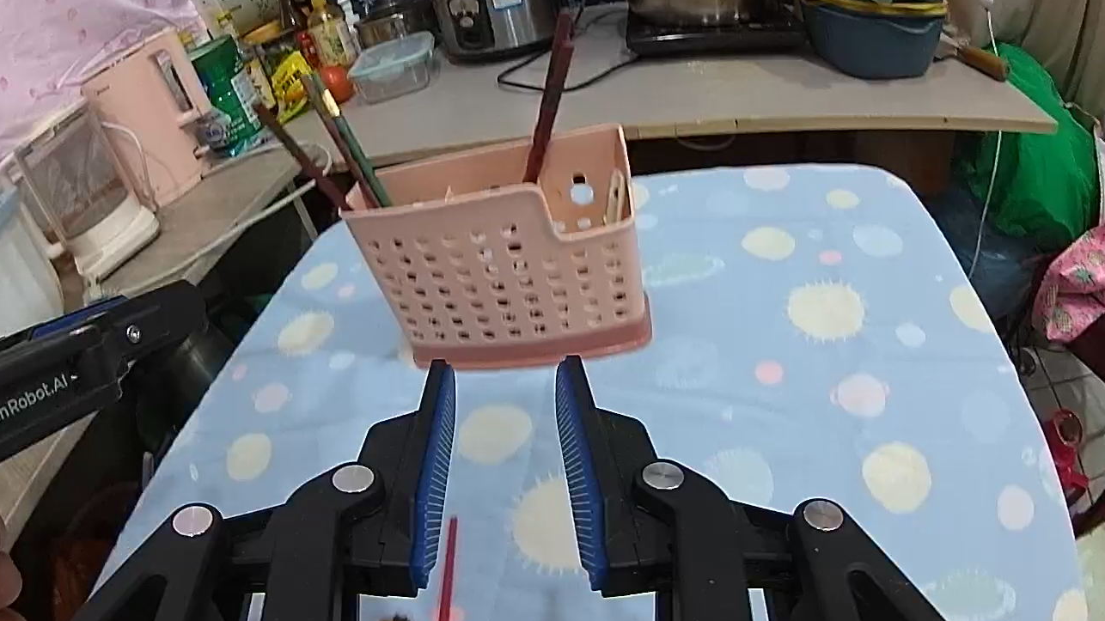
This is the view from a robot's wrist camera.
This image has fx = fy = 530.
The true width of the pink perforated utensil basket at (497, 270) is 0.18 m.
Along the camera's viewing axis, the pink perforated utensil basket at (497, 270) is 0.34 m out.
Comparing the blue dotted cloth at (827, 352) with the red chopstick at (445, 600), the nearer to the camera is the red chopstick.
